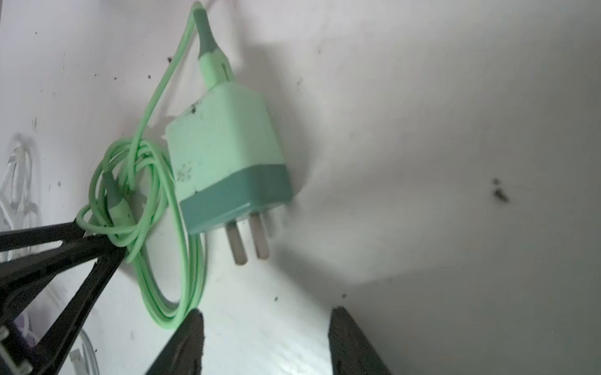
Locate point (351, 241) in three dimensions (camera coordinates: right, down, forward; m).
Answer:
(0.017, 0.017, 0.102)

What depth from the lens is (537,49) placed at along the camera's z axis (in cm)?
7.7

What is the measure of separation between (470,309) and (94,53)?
27.4 cm

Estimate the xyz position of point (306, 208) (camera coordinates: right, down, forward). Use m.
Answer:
(0.002, 0.007, 0.109)

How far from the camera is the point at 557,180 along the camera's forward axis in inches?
3.01

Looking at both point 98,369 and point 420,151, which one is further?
point 98,369

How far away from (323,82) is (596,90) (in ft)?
0.229

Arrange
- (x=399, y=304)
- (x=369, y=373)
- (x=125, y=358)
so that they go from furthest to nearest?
(x=125, y=358) → (x=399, y=304) → (x=369, y=373)

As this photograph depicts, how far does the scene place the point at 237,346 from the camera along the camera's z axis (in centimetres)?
12.7

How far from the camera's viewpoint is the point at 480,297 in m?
0.085

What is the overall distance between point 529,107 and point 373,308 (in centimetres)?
7.0

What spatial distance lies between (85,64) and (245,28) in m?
0.179

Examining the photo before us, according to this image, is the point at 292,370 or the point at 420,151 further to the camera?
the point at 292,370

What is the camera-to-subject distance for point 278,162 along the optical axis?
0.105 m

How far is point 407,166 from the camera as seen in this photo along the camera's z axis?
0.092 meters

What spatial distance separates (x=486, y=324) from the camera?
84 mm

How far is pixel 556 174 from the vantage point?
0.250ft

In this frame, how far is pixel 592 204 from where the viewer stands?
0.242 ft

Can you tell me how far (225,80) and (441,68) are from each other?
2.89 inches

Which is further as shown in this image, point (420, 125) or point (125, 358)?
point (125, 358)

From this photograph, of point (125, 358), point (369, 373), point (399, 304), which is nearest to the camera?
point (369, 373)

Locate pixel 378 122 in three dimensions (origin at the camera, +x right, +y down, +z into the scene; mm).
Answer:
(26, -21, 95)

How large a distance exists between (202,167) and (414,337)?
3.35 inches
